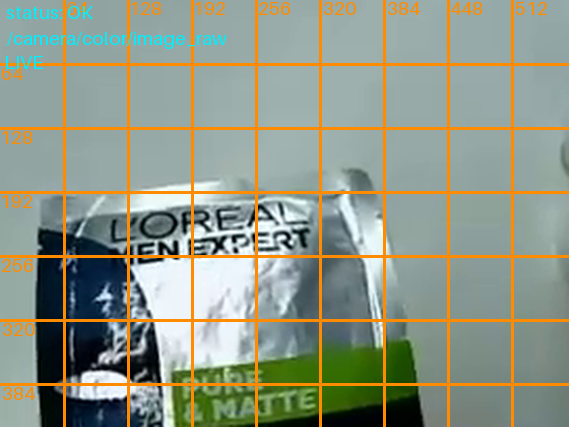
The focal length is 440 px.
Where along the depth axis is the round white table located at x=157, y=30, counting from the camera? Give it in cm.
20.0 cm.
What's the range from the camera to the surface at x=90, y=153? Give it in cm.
16.0 cm.
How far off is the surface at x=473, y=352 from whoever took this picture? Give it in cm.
13.7 cm.
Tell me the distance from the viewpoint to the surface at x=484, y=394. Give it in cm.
13.1 cm.
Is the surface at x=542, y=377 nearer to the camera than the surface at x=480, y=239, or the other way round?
The surface at x=542, y=377.
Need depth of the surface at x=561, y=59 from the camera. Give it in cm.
24.2 cm.
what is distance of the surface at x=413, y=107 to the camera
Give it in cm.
19.1 cm.
